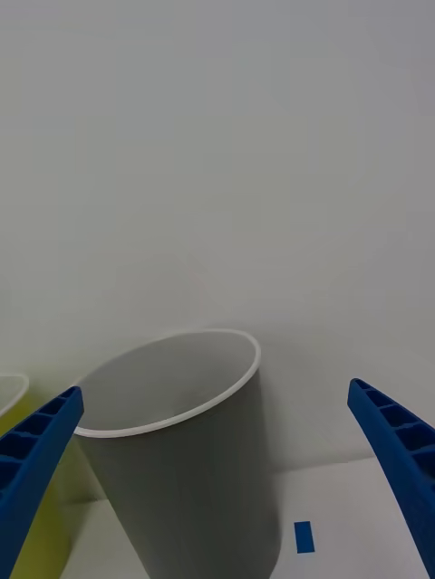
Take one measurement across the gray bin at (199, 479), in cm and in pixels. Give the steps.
Actual size ≈ 16.4 cm
Opposite edges: (93, 470), (268, 450)
Size in pixels = √((268 - 93)² + (470 - 450)²) = 176 px
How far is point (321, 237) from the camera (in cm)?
41.8
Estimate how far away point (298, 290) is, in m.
0.43
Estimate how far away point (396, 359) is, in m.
0.45
